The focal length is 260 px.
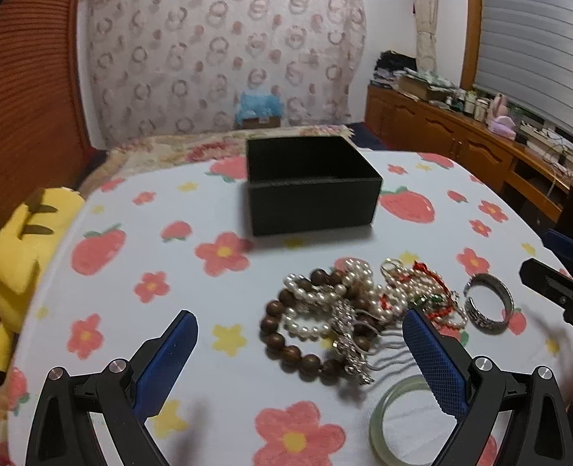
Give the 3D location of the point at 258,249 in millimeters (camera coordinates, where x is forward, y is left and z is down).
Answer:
(238, 26, 16)

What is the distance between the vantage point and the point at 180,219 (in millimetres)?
275

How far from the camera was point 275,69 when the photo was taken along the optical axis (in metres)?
1.776

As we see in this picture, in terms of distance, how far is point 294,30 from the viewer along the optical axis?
1.575m

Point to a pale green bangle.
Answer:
(405, 426)

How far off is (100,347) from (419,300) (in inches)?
10.26

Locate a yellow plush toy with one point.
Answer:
[23,248]

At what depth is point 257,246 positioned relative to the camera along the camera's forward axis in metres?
0.241

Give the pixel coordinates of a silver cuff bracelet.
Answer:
(490, 304)

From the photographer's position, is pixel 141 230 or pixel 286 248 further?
pixel 141 230

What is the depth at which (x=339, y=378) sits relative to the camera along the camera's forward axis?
144 mm

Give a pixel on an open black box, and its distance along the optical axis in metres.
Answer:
(312, 185), 0.221 metres

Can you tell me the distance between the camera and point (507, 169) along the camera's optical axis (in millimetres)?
896

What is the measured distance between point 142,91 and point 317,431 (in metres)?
2.273

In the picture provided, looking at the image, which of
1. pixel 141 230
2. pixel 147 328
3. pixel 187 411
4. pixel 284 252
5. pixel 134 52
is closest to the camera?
pixel 187 411

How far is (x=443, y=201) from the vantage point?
12.24 inches

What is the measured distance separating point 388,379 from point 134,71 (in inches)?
90.61

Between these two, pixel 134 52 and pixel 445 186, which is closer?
pixel 445 186

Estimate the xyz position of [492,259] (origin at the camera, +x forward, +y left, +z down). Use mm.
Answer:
(224, -237, 29)

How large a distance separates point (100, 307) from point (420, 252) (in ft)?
1.026

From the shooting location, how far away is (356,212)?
0.822 feet
